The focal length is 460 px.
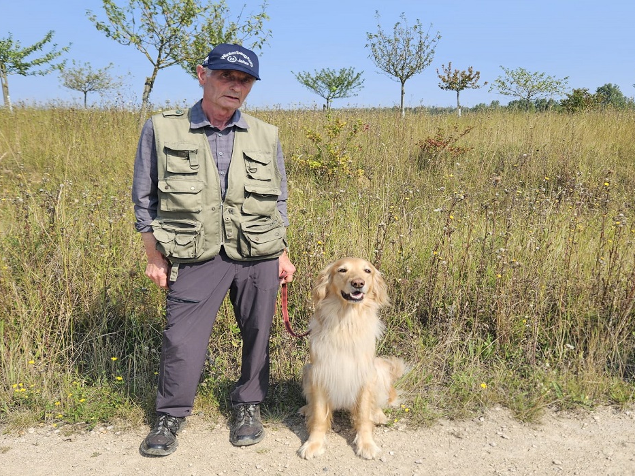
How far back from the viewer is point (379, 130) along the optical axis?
26.6ft

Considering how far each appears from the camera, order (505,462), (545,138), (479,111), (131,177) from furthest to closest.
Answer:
(479,111) > (545,138) > (131,177) > (505,462)

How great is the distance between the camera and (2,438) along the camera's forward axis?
9.00 feet

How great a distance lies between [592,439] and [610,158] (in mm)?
6184

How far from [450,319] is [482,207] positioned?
1739mm

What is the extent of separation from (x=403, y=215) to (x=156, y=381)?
8.32ft

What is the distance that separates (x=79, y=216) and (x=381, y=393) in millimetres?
3291

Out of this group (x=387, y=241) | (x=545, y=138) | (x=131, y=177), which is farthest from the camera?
(x=545, y=138)

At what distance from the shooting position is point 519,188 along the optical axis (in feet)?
19.3

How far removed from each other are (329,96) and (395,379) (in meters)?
7.97

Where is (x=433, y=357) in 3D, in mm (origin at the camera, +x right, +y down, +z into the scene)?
(831, 857, 3335)

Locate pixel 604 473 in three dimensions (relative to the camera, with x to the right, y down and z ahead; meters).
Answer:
(1.49, 1.23, 2.42)

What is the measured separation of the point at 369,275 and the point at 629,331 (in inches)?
85.0

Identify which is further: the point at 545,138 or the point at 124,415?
the point at 545,138

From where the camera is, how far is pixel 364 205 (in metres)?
4.91

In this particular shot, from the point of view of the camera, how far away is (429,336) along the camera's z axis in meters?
3.58

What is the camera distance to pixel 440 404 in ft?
9.97

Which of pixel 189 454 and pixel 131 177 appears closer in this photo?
pixel 189 454

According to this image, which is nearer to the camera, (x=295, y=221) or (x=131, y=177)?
(x=295, y=221)

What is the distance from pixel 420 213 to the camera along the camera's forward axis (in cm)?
502

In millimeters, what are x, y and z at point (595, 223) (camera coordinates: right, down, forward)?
(2755, -145, 4599)

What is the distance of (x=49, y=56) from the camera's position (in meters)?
17.9

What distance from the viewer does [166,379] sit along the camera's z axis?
2.69 metres
